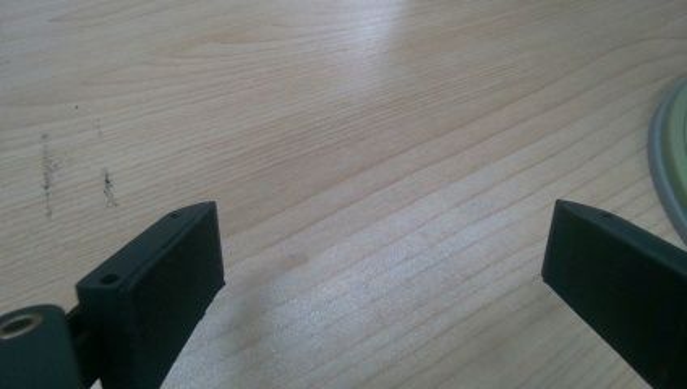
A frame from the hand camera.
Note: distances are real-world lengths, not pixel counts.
need distance pixel (613, 96) to pixel (493, 138) about 6.8 cm
How far away from the viewer does pixel (238, 360) sit? about 10.6 cm
Estimate depth: pixel (493, 138). about 14.9 cm
Pixel (344, 250) — depth? about 12.4 cm
